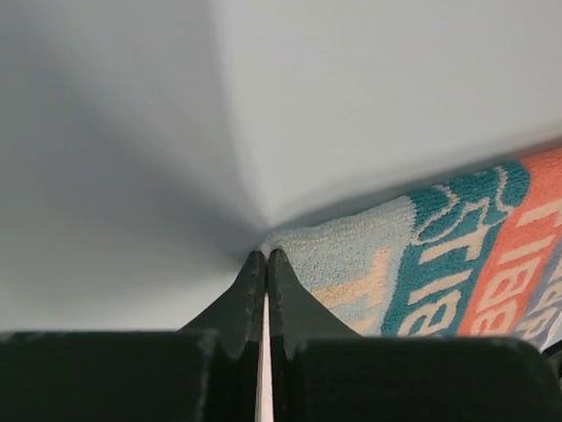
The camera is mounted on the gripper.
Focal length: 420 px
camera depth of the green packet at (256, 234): not visible
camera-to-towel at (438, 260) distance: 19 centimeters
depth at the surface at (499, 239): 21 centimeters
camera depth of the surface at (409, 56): 13 centimeters
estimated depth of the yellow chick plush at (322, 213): not in the image
